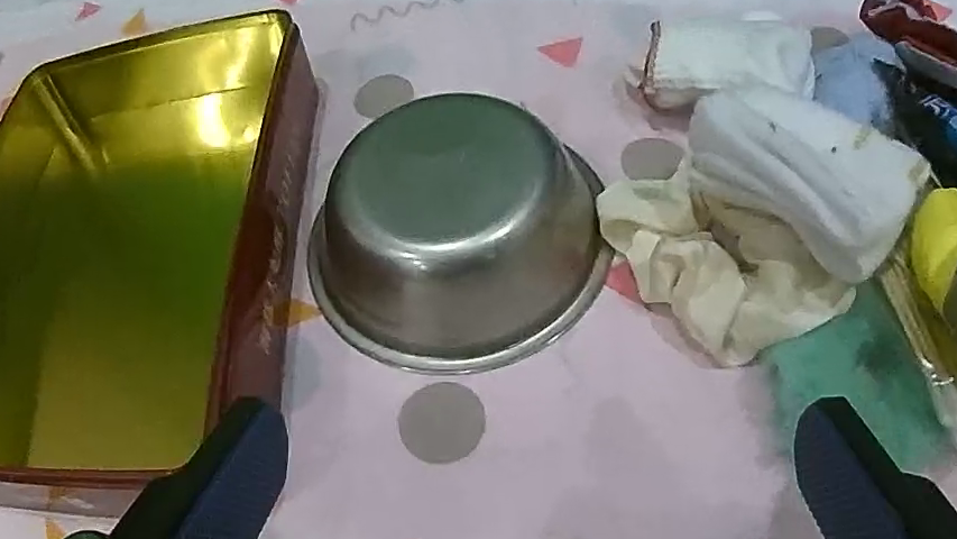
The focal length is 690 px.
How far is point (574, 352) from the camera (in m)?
0.25
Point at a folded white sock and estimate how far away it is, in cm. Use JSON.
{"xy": [804, 171], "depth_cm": 20.7}
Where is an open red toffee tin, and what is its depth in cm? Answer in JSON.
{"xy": [98, 238], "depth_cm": 29.4}
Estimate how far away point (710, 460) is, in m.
0.22
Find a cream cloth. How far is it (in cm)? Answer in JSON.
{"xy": [704, 266], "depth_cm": 24.2}
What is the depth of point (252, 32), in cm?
32.4
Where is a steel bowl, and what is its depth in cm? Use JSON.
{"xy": [462, 233], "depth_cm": 24.0}
